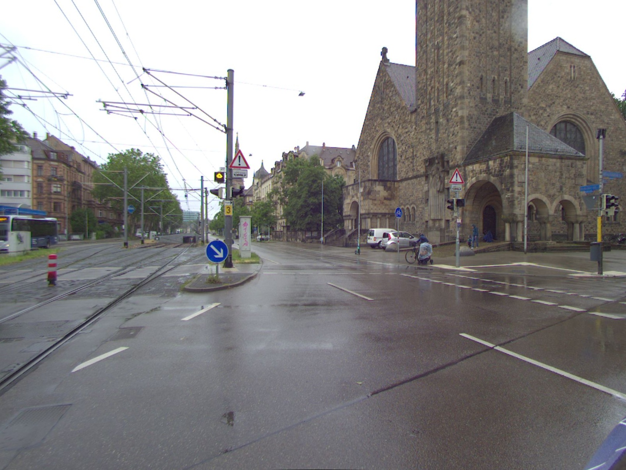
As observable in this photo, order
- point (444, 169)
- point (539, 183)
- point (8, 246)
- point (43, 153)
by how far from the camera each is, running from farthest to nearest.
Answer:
point (43, 153)
point (444, 169)
point (539, 183)
point (8, 246)

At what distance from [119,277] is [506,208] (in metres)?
25.0

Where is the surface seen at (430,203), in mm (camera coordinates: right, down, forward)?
(10762, -2763, 35220)

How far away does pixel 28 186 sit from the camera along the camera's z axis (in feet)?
252

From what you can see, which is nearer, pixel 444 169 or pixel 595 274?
pixel 595 274

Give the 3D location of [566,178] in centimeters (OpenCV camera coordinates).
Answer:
(1842, -394, 2785)

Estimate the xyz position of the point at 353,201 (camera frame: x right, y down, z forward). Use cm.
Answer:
(471, -372, 4460)

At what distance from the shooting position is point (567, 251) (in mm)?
25701

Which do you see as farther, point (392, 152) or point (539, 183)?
point (392, 152)

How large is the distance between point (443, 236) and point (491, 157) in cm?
793

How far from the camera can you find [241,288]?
10.0m

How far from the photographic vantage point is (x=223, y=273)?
41.7 ft

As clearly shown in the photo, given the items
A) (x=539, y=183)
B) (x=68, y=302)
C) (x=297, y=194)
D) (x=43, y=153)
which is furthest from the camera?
(x=43, y=153)

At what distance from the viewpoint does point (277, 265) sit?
16.9 metres

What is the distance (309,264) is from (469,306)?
19.4 metres

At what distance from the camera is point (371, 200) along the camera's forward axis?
40556mm

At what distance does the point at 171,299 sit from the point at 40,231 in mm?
39514

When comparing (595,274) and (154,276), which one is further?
(595,274)

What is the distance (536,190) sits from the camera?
2706 cm

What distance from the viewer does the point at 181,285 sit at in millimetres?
9646

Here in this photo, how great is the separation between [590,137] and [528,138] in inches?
649

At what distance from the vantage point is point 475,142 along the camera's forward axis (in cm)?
3188

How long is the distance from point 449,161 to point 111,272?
28.5 meters
